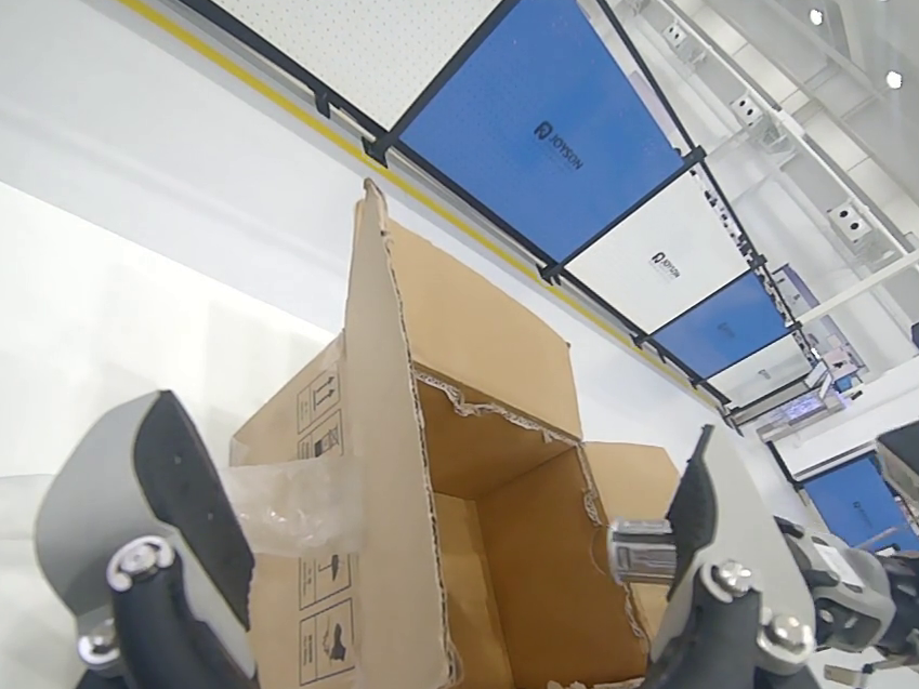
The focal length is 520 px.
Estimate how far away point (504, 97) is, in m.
2.343
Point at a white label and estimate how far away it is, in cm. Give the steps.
Position in the image: (829, 556)
Edge pixels: (821, 543), (853, 585)
Size in the image = √((853 - 821)² + (585 - 543)²) = 53 px
Real size ≈ 3.0 cm
Depth = focal length × real size / size in the image = 520 × 3.0 / 53 = 29.4 cm
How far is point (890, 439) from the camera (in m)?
0.279
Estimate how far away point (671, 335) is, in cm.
421.8
